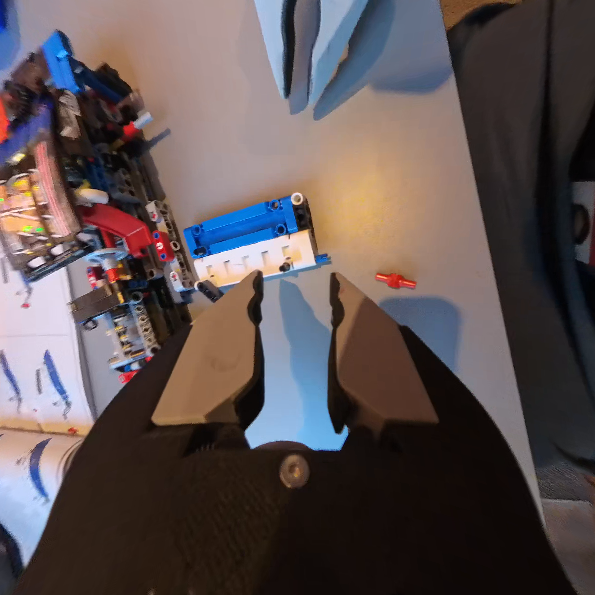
1. distance camera pixel (592,123)
Answer in centimeters.
16.8cm
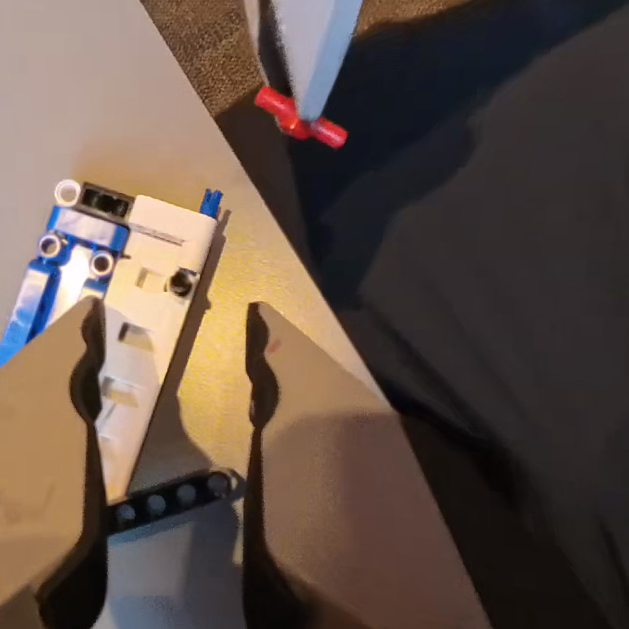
2. distance camera pixel (395,290)
Answer in centimeters.
25.8cm
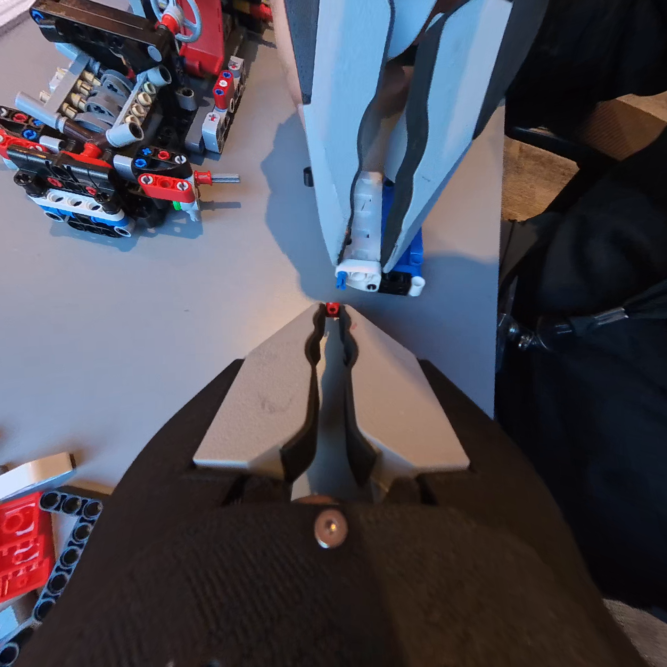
3. distance camera the half-built lego model at (108,126)
Answer in centimeters.
13.6cm
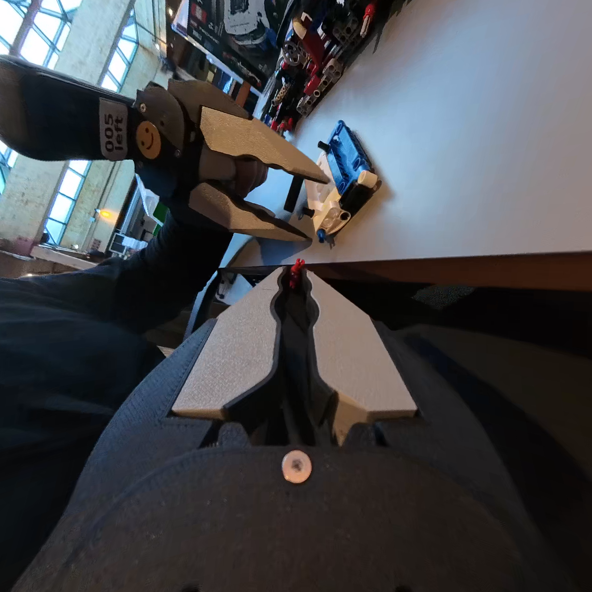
4. distance camera the tiny red pin at (295,275)
Answer in centimeters.
14.5cm
